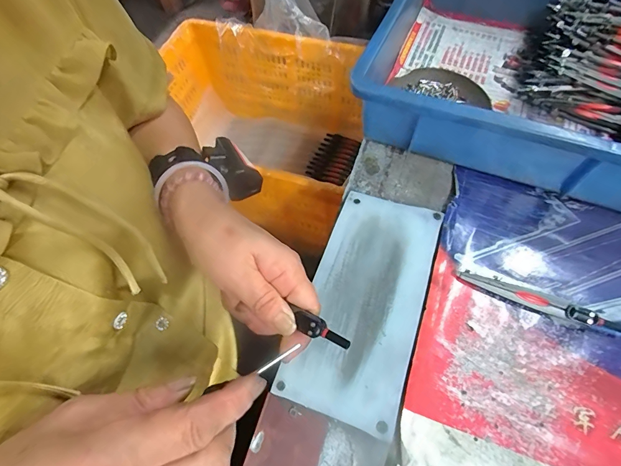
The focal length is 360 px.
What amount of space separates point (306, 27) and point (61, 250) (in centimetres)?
65.6

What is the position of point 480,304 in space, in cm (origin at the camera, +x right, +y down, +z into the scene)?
(14.4, 6.1, 30.7)

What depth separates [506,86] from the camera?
42.7cm

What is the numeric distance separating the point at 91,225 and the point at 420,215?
26.9cm

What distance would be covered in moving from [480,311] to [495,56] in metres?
0.34

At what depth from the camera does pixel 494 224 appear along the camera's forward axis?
343mm

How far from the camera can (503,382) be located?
27.8 cm

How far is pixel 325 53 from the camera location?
712mm

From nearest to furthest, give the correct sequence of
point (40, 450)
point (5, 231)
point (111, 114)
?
1. point (40, 450)
2. point (5, 231)
3. point (111, 114)

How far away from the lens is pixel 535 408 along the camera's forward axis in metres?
0.27

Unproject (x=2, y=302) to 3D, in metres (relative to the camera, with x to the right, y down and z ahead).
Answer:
(-0.164, 0.037, 0.192)

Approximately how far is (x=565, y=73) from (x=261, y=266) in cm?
39.0

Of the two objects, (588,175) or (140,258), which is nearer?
(140,258)

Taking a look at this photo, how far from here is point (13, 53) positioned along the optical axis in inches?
7.35

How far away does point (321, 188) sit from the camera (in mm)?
551

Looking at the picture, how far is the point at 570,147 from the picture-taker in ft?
0.96

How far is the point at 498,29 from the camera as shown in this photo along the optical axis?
475 mm

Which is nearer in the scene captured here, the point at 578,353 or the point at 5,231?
the point at 5,231

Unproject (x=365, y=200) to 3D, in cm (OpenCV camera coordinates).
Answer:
(5.4, -3.1, 35.2)

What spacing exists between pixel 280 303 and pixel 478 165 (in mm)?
246

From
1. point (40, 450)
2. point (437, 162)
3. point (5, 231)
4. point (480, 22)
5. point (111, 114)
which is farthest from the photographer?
point (480, 22)

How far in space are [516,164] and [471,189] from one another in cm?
4.5

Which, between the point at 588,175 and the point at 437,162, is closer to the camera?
the point at 588,175
